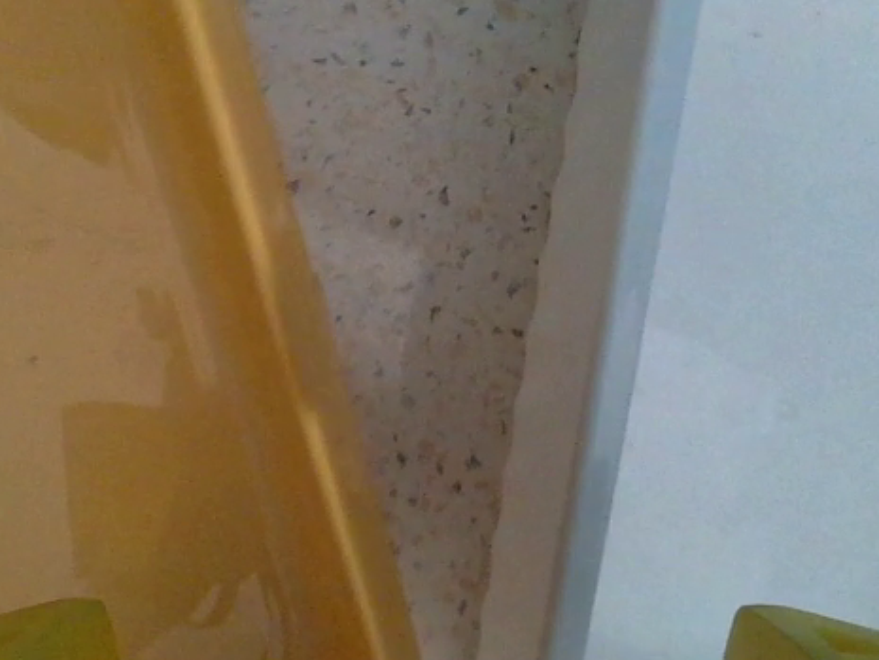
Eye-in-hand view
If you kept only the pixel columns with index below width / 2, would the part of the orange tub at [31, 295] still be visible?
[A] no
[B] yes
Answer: B
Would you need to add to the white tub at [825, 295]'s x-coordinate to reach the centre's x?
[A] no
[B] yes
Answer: A
